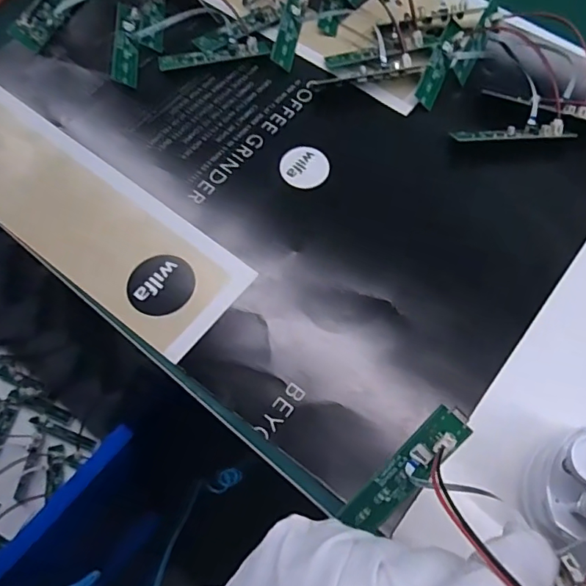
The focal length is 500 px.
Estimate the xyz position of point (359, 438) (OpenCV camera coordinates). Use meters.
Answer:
(0.038, 0.081, 0.279)

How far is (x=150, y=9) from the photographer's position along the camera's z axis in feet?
1.395

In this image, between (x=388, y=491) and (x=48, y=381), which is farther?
(x=48, y=381)

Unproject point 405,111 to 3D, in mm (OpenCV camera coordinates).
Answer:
(84, -135, 374)

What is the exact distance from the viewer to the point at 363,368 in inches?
11.62

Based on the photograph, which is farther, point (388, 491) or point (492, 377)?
point (492, 377)

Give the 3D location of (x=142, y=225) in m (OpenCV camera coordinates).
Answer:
(-0.099, -0.045, 0.344)

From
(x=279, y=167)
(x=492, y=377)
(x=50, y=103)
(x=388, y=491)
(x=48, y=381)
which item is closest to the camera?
(x=388, y=491)

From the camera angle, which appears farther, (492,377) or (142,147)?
(142,147)

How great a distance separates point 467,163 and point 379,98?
81mm

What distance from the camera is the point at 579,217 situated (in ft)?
1.070

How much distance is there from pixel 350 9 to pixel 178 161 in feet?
0.648

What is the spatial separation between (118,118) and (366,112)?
0.182 meters

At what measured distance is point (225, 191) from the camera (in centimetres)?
35.3

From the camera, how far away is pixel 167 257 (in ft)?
1.092

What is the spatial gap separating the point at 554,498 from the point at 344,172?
0.784ft

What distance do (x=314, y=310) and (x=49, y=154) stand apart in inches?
8.52

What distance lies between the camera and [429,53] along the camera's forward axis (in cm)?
38.4

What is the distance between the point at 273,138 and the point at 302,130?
0.072 ft

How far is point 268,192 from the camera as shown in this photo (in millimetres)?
349

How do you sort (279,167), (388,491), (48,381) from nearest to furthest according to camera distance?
(388,491) → (279,167) → (48,381)

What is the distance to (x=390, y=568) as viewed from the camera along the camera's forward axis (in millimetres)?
150

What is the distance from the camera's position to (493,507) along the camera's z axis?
0.812 ft
